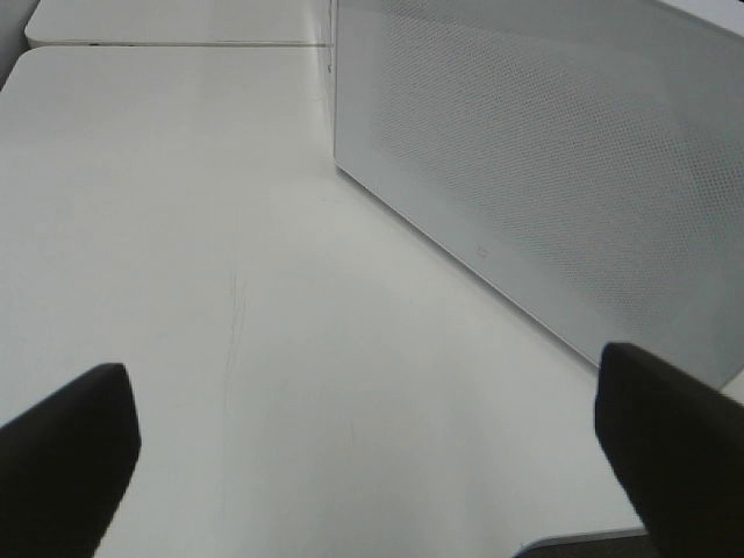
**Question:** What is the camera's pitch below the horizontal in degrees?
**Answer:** 51 deg

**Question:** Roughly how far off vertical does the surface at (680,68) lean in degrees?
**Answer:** 1 deg

